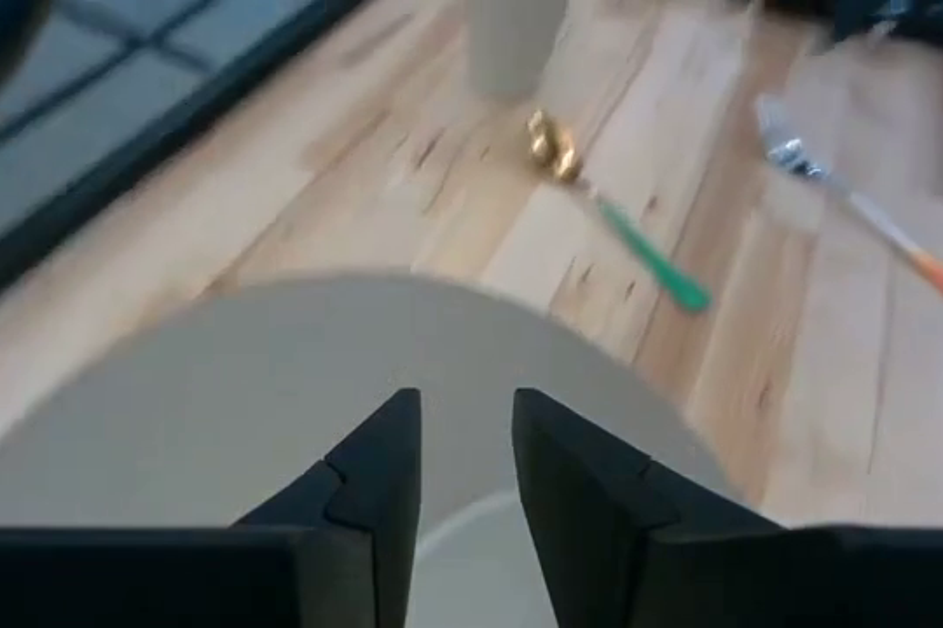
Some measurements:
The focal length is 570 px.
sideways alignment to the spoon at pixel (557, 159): 9 cm right
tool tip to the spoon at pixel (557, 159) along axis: 32 cm
